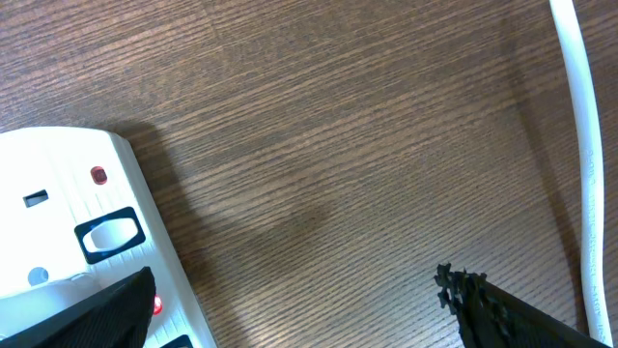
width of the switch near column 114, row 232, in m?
The switch near column 114, row 232: about 0.011 m.

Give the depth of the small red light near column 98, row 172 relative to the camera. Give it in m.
About 0.121 m.

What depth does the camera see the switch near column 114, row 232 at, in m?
Estimated at 0.118 m.

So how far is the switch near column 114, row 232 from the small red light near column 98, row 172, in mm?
25 mm or so.

